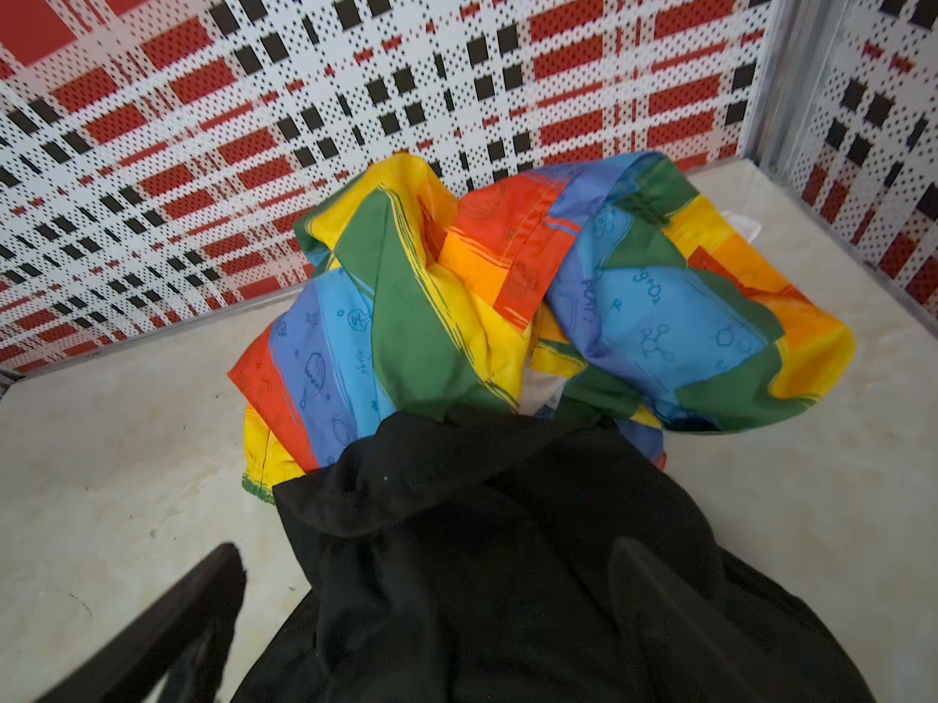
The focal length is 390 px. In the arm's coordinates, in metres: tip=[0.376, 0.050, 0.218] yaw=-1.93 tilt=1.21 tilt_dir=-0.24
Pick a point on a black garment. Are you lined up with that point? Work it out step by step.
Black garment: pixel (516, 567)
Spot straight below the gripper: (493, 625)
Offset right in the image ≈ 0.011 m
Offset up in the image ≈ 0.018 m
Image right, in the arm's axes = (cos(yaw), sin(yaw)) = (cos(-1.93), sin(-1.93)) = (-0.352, -0.936)
Image up, in the arm's axes = (-sin(yaw), cos(yaw)) = (0.936, -0.352)
Move = offset right × image right + offset up × image up = 0.011 × (-0.352, -0.936) + 0.018 × (0.936, -0.352) = (0.013, -0.017) m
Goal = tip + move = (0.376, 0.050) + (0.013, -0.017) = (0.389, 0.033) m
Distance to move = √(0.013² + (-0.017)²) = 0.021 m
Lined up (within 0.02 m)? 0.021 ≥ 0.02, so no
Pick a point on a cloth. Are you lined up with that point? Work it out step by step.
Cloth: pixel (574, 291)
Spot straight below the gripper: (493, 625)
Offset right in the image ≈ 0.066 m
Offset up in the image ≈ 0.139 m
Image right, in the arm's axes = (cos(yaw), sin(yaw)) = (cos(-1.93), sin(-1.93)) = (-0.352, -0.936)
Image up, in the arm's axes = (-sin(yaw), cos(yaw)) = (0.936, -0.352)
Move = offset right × image right + offset up × image up = 0.066 × (-0.352, -0.936) + 0.139 × (0.936, -0.352) = (0.107, -0.111) m
Goal = tip + move = (0.376, 0.050) + (0.107, -0.111) = (0.483, -0.061) m
Distance to move = √(0.107² + (-0.111)²) = 0.154 m
Lined up (within 0.02 m)? 0.154 ≥ 0.02, so no
